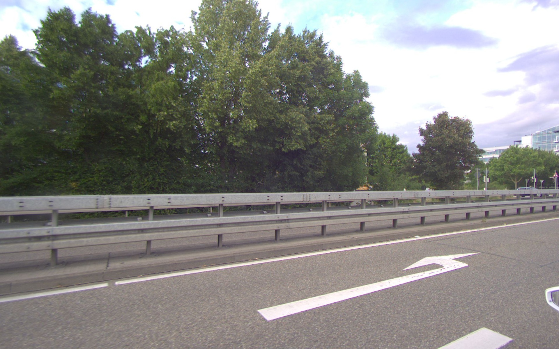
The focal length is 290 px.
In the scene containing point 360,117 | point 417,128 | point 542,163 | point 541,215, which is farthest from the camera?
point 542,163

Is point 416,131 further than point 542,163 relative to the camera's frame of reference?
No

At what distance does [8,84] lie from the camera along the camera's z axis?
42.4 ft

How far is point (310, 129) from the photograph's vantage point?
64.1 feet

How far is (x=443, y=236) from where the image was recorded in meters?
7.49

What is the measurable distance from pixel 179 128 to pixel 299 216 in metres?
13.3

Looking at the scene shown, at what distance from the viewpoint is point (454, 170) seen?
1209 inches

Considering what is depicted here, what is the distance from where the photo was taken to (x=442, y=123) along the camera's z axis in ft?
99.2

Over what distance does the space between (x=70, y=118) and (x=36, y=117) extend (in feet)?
5.64

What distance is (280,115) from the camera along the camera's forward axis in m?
17.0

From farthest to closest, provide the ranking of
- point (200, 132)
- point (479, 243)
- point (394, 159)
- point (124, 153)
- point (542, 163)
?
point (542, 163), point (394, 159), point (200, 132), point (124, 153), point (479, 243)

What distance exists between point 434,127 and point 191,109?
83.5 ft

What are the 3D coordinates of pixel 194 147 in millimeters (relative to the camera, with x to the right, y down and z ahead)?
(-5805, -1840, 19077)

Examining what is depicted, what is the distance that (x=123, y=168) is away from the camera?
15725 millimetres

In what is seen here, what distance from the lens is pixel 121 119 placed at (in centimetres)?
1428

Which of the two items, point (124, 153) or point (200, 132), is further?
point (200, 132)

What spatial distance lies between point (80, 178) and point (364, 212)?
1490 cm

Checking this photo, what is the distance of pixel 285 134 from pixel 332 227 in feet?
35.5

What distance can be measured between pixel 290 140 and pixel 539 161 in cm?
7815

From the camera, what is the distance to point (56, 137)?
1419 centimetres

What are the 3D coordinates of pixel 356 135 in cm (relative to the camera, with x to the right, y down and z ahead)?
(542, -288, 2074)

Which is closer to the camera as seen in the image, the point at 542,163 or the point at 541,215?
the point at 541,215

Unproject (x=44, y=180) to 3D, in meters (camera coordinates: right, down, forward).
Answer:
(-11.88, 0.18, 14.35)
